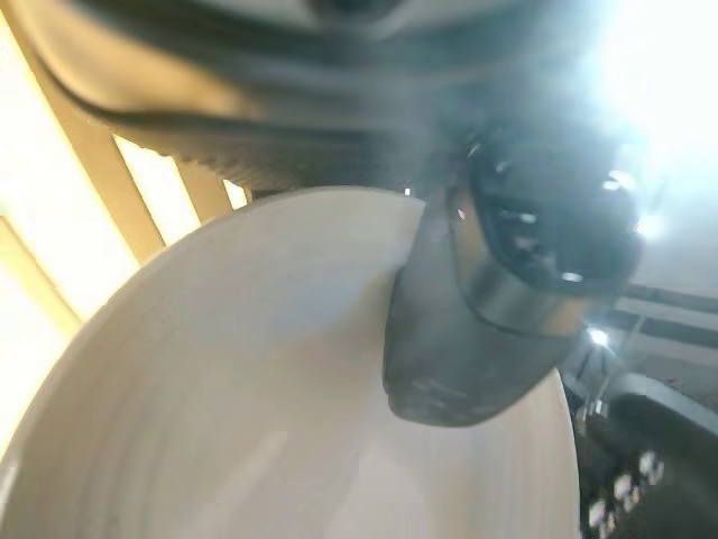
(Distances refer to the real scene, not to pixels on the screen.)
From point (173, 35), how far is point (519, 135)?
0.276ft

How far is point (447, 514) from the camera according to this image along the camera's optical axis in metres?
0.137

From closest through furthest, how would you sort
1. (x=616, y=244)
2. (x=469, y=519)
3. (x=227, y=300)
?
(x=616, y=244) → (x=227, y=300) → (x=469, y=519)

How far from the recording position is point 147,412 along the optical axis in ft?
0.263

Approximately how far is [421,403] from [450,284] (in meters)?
0.041

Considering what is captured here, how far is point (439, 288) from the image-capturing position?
0.251ft

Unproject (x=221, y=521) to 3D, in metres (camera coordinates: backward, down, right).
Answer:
(-0.090, 0.063, -0.040)

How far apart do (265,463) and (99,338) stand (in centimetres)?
5.9

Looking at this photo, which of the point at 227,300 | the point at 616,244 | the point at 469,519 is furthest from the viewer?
the point at 469,519

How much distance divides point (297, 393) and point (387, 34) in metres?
0.104

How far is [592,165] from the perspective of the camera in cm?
7.4

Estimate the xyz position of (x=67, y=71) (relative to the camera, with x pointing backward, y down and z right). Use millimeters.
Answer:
(-85, -54, -78)

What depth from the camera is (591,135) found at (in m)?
0.111

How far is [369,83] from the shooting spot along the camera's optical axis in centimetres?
9.2

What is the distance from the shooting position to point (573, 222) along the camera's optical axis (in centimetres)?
6.6

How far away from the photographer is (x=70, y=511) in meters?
0.067

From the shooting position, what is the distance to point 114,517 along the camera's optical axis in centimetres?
7.4

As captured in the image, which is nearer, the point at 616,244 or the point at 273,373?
the point at 616,244

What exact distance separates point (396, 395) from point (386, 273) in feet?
0.121

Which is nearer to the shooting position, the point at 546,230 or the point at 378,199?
the point at 546,230

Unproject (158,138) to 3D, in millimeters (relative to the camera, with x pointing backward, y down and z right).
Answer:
(-101, -43, -64)

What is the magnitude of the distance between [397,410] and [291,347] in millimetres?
39
